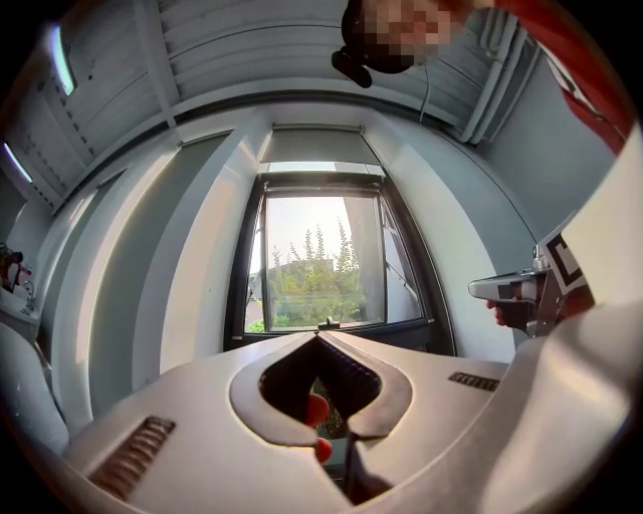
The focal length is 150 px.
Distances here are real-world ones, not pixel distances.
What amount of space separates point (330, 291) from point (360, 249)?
297 millimetres

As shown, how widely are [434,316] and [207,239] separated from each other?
0.767m

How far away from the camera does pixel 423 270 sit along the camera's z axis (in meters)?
0.544

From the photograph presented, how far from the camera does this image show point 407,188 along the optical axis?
2.153ft

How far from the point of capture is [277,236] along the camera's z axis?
820 mm

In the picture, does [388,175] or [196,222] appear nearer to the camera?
[196,222]

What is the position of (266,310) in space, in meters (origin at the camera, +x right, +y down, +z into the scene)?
(-0.282, 0.286, 0.768)

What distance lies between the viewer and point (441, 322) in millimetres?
435

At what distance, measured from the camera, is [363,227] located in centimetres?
87.0

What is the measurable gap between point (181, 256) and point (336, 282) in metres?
0.715

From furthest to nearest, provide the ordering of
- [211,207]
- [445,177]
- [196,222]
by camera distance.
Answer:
[445,177] → [211,207] → [196,222]

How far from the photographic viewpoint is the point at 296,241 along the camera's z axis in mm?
829

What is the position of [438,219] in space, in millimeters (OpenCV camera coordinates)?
(455, -146, 485)

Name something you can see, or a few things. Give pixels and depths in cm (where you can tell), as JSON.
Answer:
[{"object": "small handle", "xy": [327, 324], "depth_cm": 78.3}, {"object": "roller blind", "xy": [313, 146], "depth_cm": 88.2}, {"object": "window", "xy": [316, 256]}]

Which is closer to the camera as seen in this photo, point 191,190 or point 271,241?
point 191,190

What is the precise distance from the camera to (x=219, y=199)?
380 millimetres

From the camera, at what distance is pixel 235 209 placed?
1.636ft

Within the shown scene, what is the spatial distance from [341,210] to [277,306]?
0.656 m
